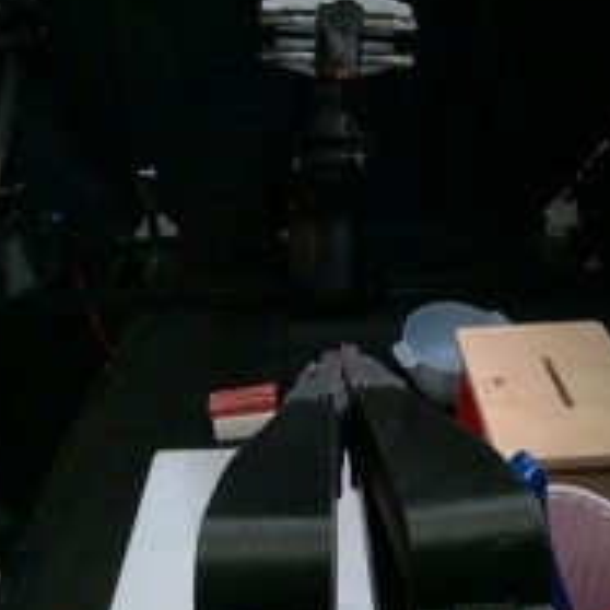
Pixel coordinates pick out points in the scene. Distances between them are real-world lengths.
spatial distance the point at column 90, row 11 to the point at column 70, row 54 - 6 centimetres
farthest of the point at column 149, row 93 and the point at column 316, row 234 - the point at column 149, row 93
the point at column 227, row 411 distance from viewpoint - 57 centimetres
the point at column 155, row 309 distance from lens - 79 centimetres
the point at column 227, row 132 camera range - 88 centimetres
